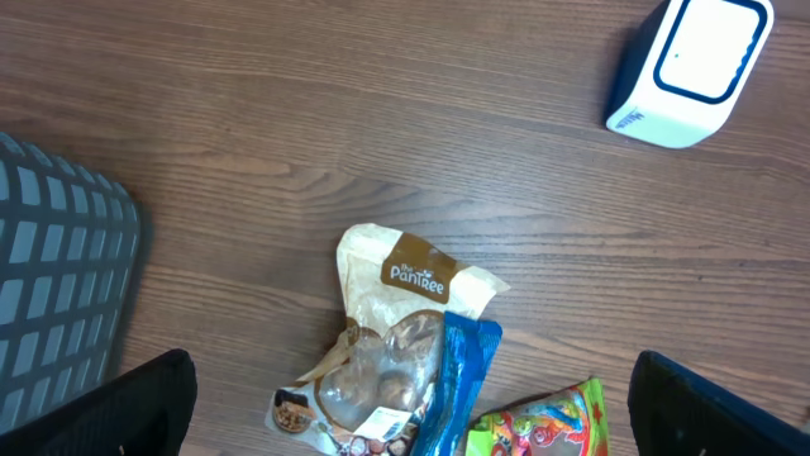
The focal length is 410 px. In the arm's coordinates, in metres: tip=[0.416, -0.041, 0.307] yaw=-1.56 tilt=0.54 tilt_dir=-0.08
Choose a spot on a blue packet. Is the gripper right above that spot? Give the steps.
Blue packet: pixel (471, 336)
Where the gripper would land: (389, 293)
Offset right in the picture ≈ 0.076 m
Offset up in the picture ≈ -0.039 m
Picture right, in the arm's axes = (cos(yaw), sin(yaw)) = (cos(-1.56), sin(-1.56)) = (0.011, -1.000)
Picture up, in the arm's axes = (-sin(yaw), cos(yaw)) = (1.000, 0.011)
Move = offset right * picture right + offset up * picture up = 0.076 * (0.011, -1.000) + (-0.039) * (1.000, 0.011) = (-0.038, -0.076) m
Goal = tip + move = (0.416, -0.041) + (-0.038, -0.076) = (0.378, -0.117) m
Distance to move = sqrt((-0.038)^2 + (-0.076)^2) = 0.085 m
Lined up (within 0.02 m)? 0.085 >= 0.02, so no
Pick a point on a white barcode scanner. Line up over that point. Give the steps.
White barcode scanner: pixel (692, 50)
Where the gripper would land: (389, 293)
Offset right in the picture ≈ 0.261 m
Offset up in the picture ≈ 0.213 m
Picture right, in the arm's axes = (cos(yaw), sin(yaw)) = (cos(-1.56), sin(-1.56)) = (0.011, -1.000)
Picture up, in the arm's axes = (-sin(yaw), cos(yaw)) = (1.000, 0.011)
Move = offset right * picture right + offset up * picture up = 0.261 * (0.011, -1.000) + 0.213 * (1.000, 0.011) = (0.216, -0.259) m
Goal = tip + move = (0.416, -0.041) + (0.216, -0.259) = (0.632, -0.300) m
Distance to move = sqrt(0.216^2 + (-0.259)^2) = 0.337 m
Lined up before moving (within 0.02 m)? 0.337 >= 0.02, so no
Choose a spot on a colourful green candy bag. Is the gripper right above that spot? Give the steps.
Colourful green candy bag: pixel (554, 426)
Where the gripper would land: (389, 293)
Offset right in the picture ≈ 0.149 m
Offset up in the picture ≈ -0.117 m
Picture right, in the arm's axes = (cos(yaw), sin(yaw)) = (cos(-1.56), sin(-1.56)) = (0.011, -1.000)
Picture up, in the arm's axes = (-sin(yaw), cos(yaw)) = (1.000, 0.011)
Move = offset right * picture right + offset up * picture up = 0.149 * (0.011, -1.000) + (-0.117) * (1.000, 0.011) = (-0.115, -0.150) m
Goal = tip + move = (0.416, -0.041) + (-0.115, -0.150) = (0.301, -0.191) m
Distance to move = sqrt((-0.115)^2 + (-0.150)^2) = 0.189 m
Lined up (within 0.02 m)? 0.189 >= 0.02, so no
